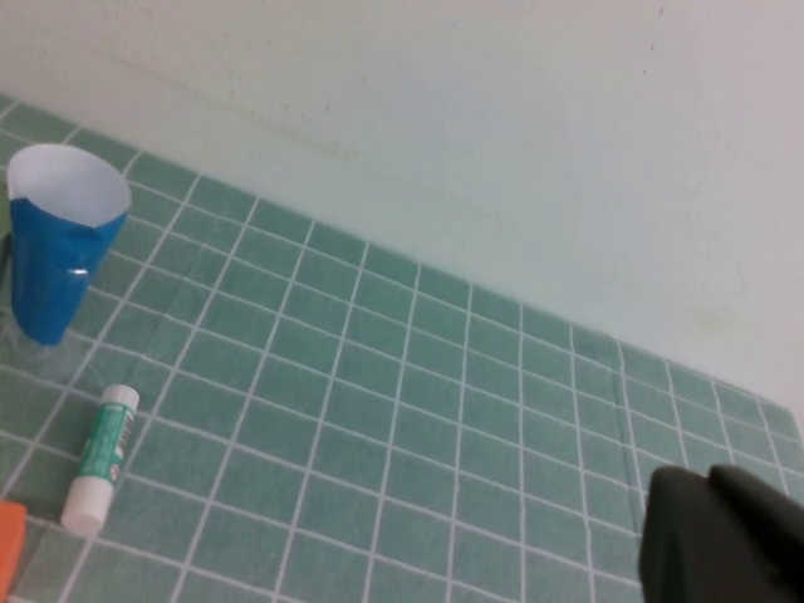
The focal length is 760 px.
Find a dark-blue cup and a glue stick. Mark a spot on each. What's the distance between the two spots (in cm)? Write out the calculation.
Dark-blue cup: at (57, 245), depth ≈ 36.1 cm
Glue stick: at (102, 459), depth ≈ 39.7 cm
Difference in the image plane ≈ 10.8 cm
Depth difference = 39.7 - 36.1 = 3.6 cm
Straight-line distance = sqrt(difference in the image plane^2 + depth difference^2) = sqrt(10.8^2 + 3.6^2) = 11.4 cm
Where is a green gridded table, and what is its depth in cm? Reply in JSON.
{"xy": [378, 416], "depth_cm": 52.0}
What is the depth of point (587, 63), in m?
0.547
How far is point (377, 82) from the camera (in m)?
0.572
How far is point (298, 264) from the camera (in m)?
0.600
